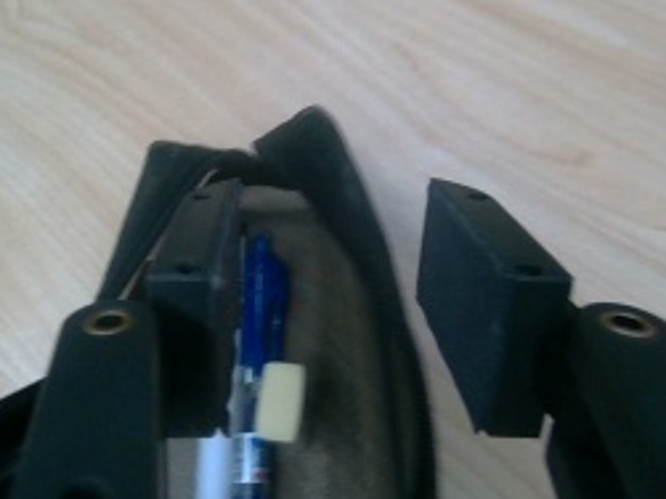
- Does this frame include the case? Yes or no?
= yes
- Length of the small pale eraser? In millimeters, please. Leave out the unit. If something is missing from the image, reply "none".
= 24
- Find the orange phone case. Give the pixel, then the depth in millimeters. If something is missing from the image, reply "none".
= none
